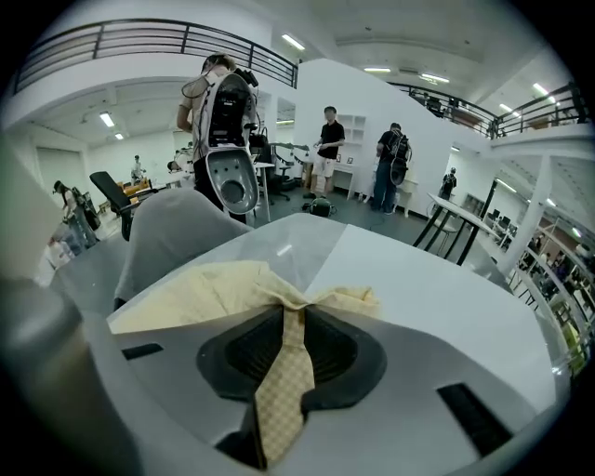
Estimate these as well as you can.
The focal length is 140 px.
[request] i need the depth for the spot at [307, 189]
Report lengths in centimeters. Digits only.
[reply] 349.3
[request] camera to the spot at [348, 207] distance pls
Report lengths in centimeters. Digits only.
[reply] 261.0
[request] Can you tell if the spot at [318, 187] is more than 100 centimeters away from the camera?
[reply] yes
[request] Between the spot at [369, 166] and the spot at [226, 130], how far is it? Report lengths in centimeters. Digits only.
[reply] 317.2
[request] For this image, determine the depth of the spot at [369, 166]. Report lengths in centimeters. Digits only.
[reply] 284.5
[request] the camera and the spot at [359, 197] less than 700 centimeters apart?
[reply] yes
